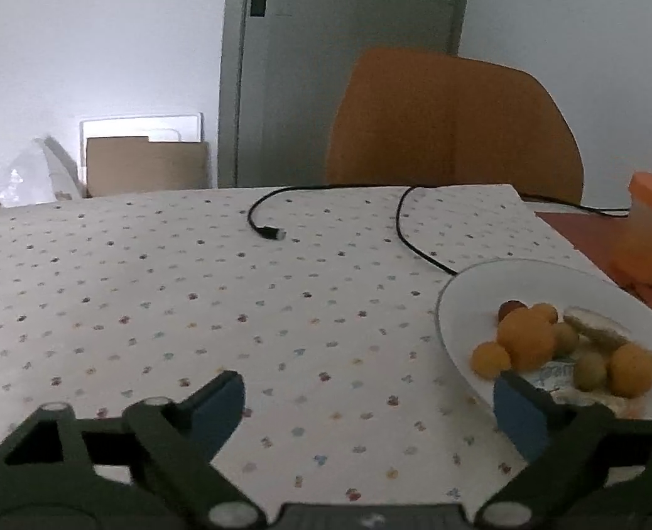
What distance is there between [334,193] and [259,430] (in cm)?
33.2

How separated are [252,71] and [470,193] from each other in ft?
3.908

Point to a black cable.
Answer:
(409, 244)

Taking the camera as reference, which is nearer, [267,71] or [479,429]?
[479,429]

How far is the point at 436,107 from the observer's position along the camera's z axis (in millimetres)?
734

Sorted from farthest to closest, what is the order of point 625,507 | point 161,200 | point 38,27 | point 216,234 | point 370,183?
point 38,27
point 370,183
point 161,200
point 216,234
point 625,507

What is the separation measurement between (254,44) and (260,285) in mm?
1351

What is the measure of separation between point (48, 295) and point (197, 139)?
1.341 meters

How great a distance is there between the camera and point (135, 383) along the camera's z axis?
10.55 inches

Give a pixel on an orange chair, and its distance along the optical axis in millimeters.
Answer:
[452,124], 757 millimeters

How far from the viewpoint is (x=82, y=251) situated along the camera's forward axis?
0.389m

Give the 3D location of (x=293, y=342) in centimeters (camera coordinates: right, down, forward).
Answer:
(-2.2, 5.2, 31.3)

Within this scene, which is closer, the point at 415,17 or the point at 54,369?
the point at 54,369

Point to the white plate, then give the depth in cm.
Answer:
(565, 285), 35.0 cm

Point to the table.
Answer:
(138,300)

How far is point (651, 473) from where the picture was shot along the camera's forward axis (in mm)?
57

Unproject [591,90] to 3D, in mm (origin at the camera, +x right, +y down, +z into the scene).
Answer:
(660, -447, 989)

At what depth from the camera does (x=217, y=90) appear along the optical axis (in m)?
1.532

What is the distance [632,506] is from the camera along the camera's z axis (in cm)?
5.1

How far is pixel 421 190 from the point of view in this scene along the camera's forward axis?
0.558 metres

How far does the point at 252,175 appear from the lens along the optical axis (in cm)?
170.3
